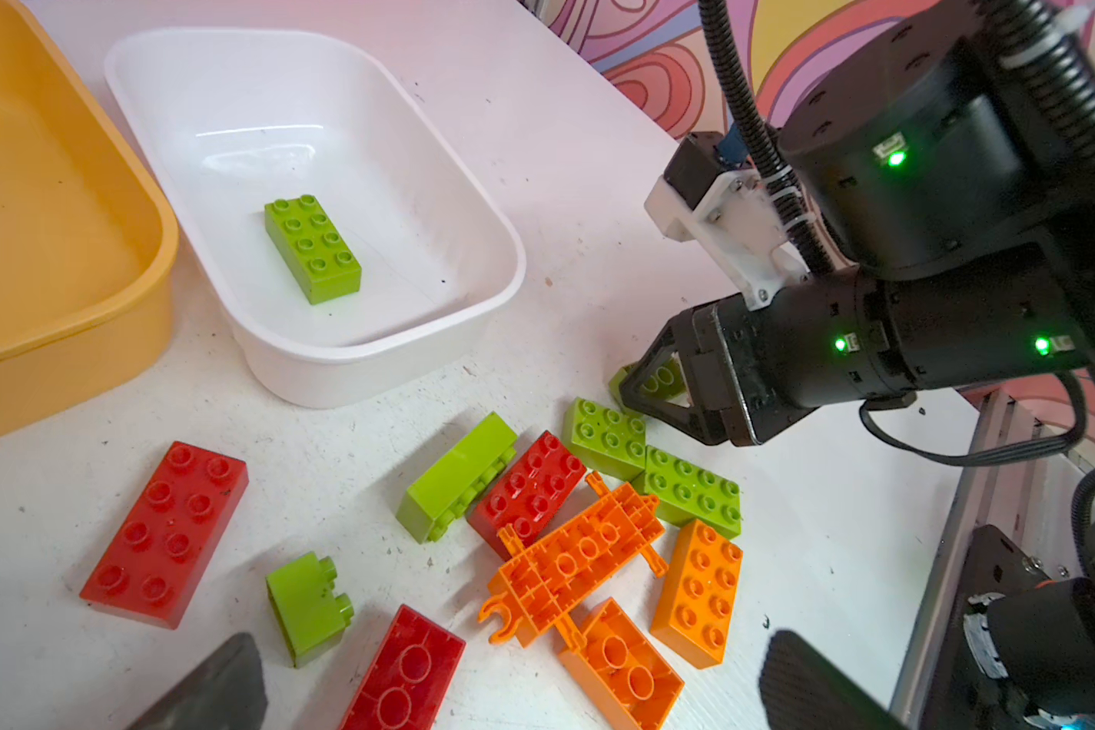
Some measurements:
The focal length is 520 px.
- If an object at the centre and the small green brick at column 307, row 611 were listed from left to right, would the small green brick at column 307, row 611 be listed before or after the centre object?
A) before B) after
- A
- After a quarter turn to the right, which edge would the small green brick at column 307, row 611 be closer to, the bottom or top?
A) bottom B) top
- B
